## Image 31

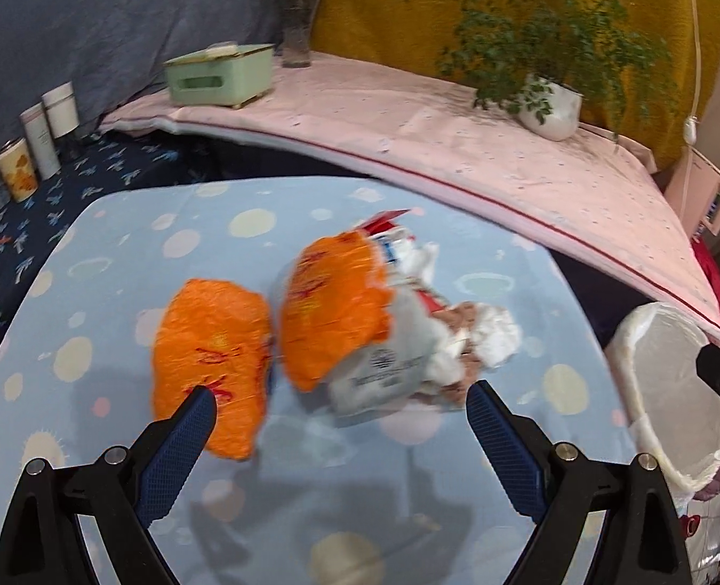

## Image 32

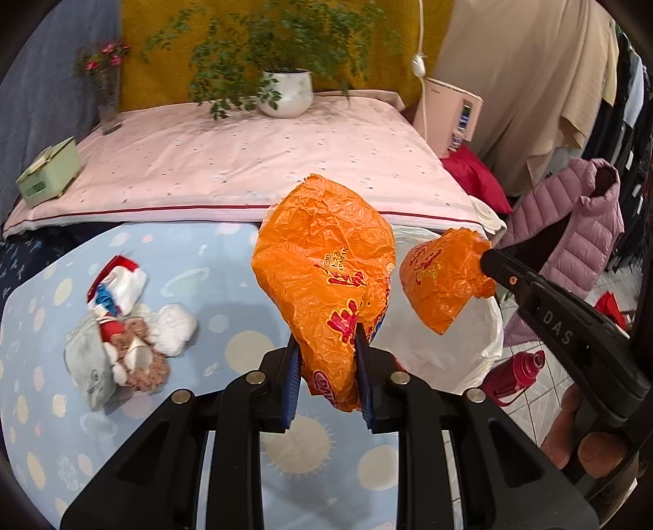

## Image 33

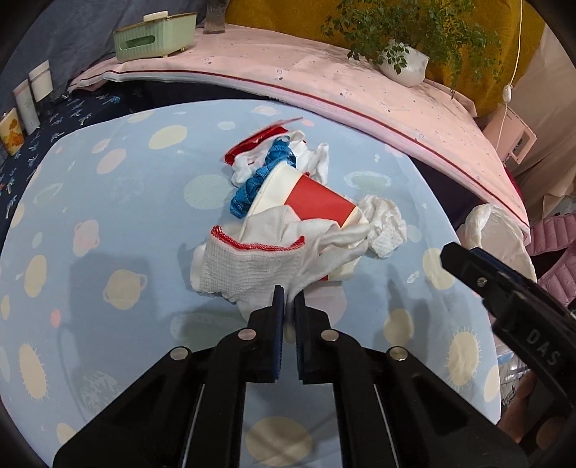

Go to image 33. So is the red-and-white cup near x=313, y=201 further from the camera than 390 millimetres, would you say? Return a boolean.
False
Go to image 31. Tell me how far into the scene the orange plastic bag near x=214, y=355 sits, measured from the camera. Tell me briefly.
Looks like 215 millimetres.
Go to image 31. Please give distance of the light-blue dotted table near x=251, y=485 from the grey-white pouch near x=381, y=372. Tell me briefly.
Roughly 114 millimetres.
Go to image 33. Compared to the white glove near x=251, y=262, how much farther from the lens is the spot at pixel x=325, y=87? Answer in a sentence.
I'd say 175 millimetres.
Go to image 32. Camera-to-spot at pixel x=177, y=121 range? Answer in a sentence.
It's roughly 598 millimetres from the lens.
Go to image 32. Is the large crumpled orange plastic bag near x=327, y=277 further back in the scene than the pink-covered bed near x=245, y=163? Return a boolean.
False
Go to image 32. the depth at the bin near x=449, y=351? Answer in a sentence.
I'd say 365 millimetres.
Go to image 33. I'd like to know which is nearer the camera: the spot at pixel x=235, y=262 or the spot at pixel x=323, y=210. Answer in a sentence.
The spot at pixel x=235, y=262 is nearer.
